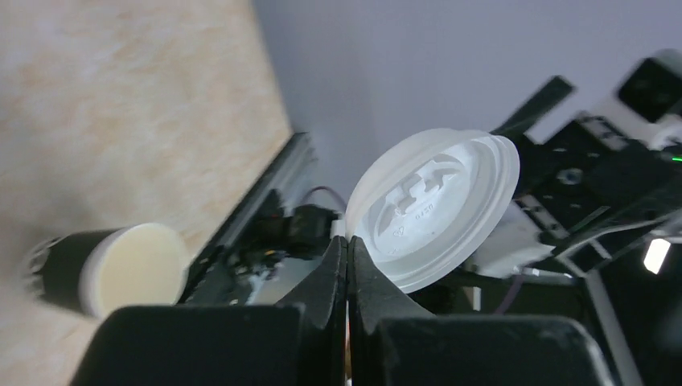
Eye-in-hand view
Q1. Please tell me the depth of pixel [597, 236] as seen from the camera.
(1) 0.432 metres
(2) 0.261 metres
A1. 2

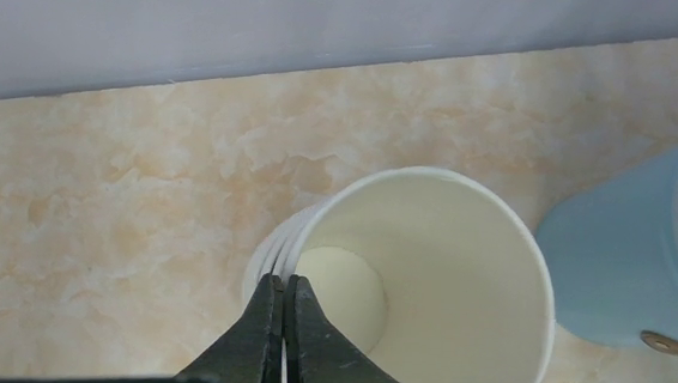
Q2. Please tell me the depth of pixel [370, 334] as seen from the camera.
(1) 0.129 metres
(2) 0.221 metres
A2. 2

